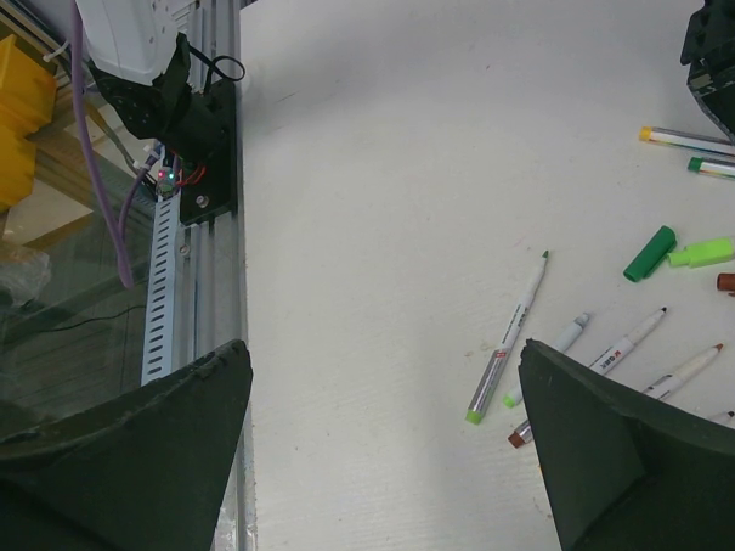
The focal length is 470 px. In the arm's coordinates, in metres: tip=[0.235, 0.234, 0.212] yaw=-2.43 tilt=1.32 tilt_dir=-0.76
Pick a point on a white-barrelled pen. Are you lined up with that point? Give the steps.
White-barrelled pen: pixel (662, 388)
Where the gripper would land if it went straight down: (495, 432)
Offset right in the picture ~ 0.104 m
Offset up in the picture ~ 0.019 m
Picture right, in the arm's axes = (cos(yaw), sin(yaw)) = (cos(-2.43), sin(-2.43)) = (-0.757, -0.653)
Picture up, in the arm's axes = (-sin(yaw), cos(yaw)) = (0.653, -0.757)
Move = offset right * picture right + offset up * picture up = 0.104 * (-0.757, -0.653) + 0.019 * (0.653, -0.757) = (-0.066, -0.082) m
Target = tip + move = (0.235, 0.234) + (-0.066, -0.082) = (0.169, 0.152) m
Length of the move = sqrt((-0.066)**2 + (-0.082)**2) = 0.105 m
Lined up (within 0.02 m)? 0.105 >= 0.02, so no
